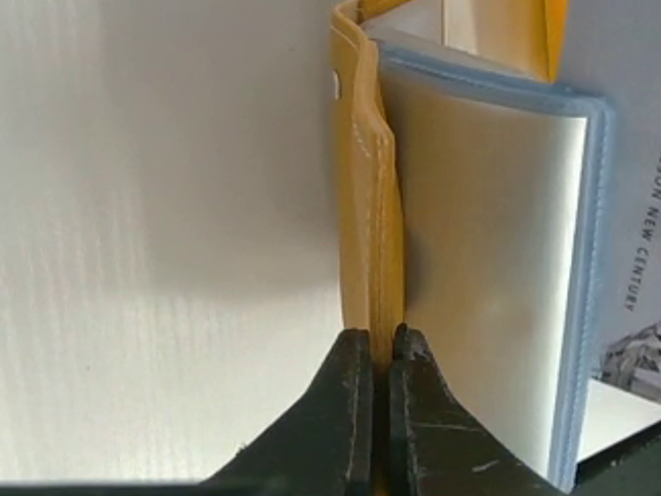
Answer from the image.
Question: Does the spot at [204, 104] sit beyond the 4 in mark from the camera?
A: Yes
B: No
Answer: A

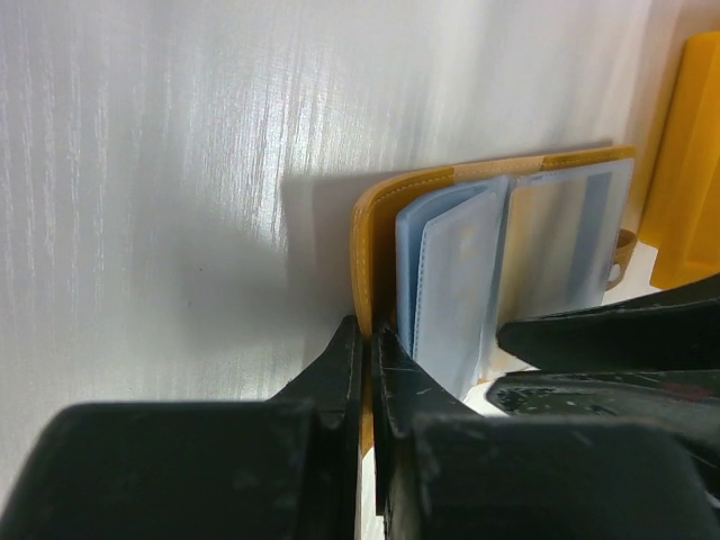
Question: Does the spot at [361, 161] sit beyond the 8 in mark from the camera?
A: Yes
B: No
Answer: B

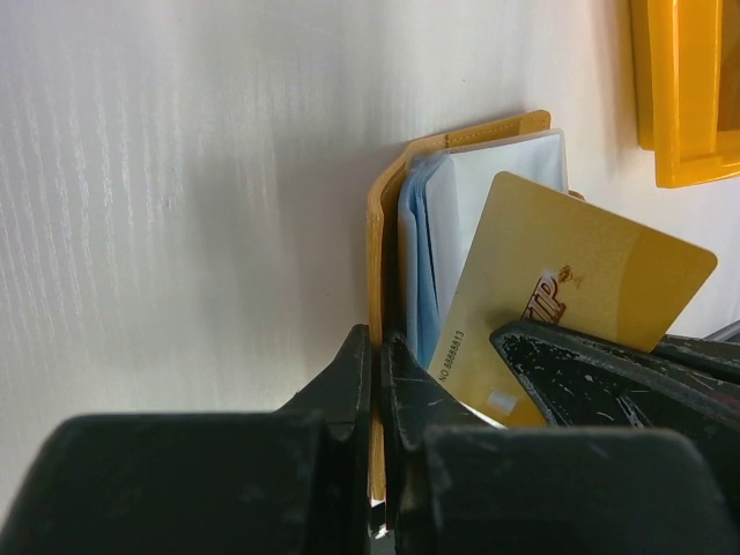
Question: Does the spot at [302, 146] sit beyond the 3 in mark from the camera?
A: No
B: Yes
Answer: B

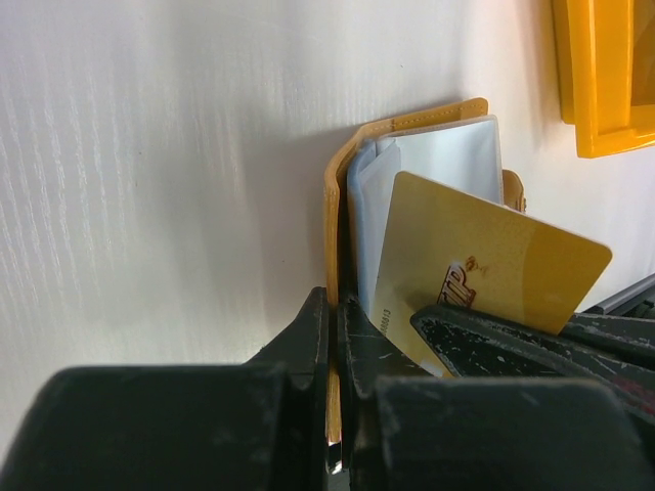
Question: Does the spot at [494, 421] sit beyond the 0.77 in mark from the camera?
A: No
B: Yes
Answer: B

